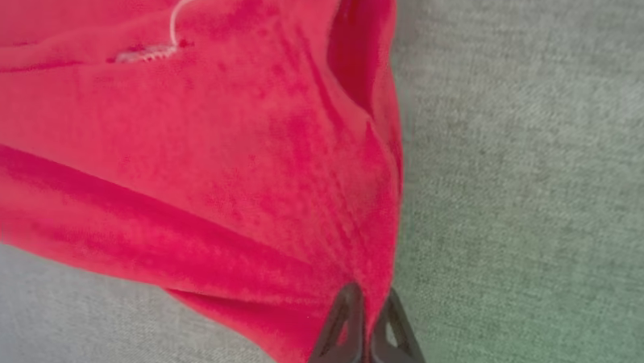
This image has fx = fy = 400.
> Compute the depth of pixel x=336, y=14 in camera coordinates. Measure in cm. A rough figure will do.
~10 cm
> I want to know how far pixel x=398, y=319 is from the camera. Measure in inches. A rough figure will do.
~3 in
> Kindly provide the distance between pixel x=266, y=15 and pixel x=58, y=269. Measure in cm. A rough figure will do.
~12 cm
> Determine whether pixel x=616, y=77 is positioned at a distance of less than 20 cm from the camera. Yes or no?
Yes
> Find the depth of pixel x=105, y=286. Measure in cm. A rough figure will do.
~15 cm
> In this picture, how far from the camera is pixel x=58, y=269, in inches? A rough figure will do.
~6 in
